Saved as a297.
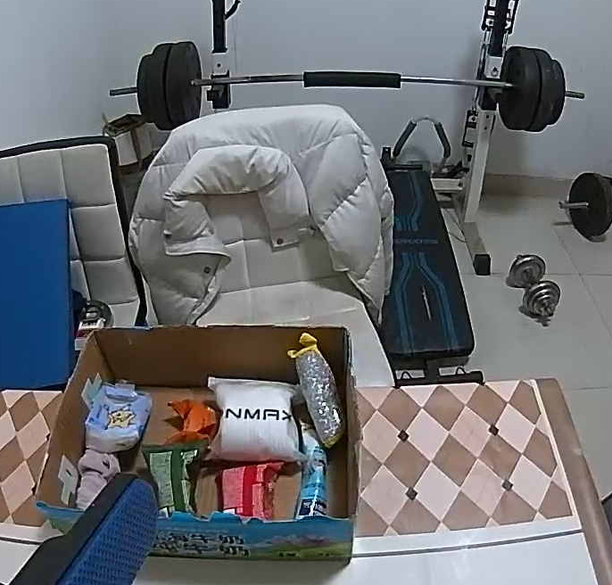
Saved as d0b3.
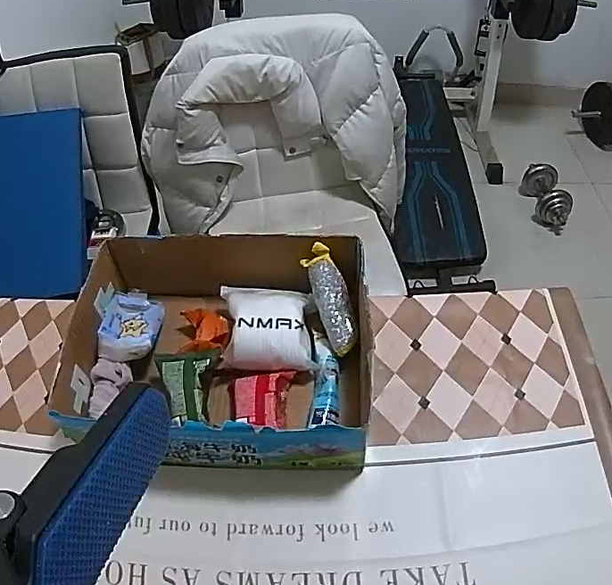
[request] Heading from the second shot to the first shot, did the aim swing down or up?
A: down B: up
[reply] B
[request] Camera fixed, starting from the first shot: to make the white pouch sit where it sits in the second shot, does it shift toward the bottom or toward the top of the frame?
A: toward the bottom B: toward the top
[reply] B
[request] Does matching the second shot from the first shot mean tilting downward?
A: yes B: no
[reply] A
